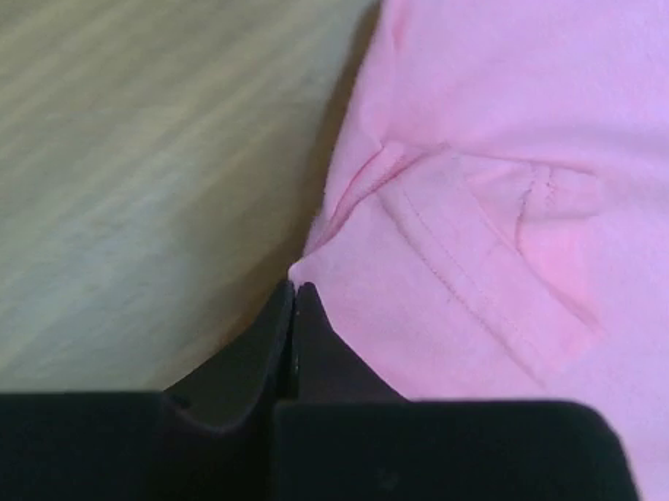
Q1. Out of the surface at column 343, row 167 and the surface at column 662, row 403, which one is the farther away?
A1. the surface at column 662, row 403

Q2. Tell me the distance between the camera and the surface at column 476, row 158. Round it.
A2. Around 18 cm.

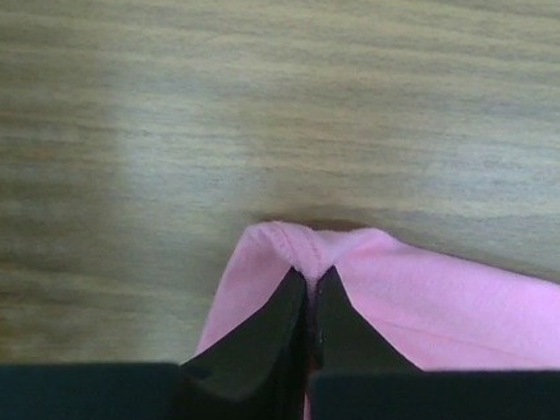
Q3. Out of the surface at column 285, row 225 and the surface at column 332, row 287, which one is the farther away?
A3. the surface at column 285, row 225

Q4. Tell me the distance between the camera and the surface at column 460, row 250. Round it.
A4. Around 17 cm.

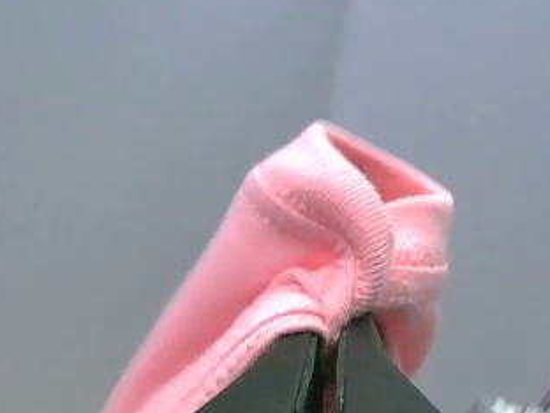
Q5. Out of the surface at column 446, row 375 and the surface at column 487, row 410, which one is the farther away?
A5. the surface at column 446, row 375

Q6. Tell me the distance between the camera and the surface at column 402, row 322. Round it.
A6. Around 13 cm.

